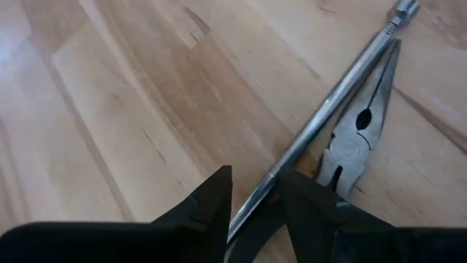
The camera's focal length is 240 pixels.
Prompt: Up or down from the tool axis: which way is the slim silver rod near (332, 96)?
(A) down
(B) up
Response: (B)

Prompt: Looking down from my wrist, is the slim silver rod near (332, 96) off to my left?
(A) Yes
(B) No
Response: (B)

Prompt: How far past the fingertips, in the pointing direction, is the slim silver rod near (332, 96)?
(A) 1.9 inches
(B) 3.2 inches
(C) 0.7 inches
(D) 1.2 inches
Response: (C)

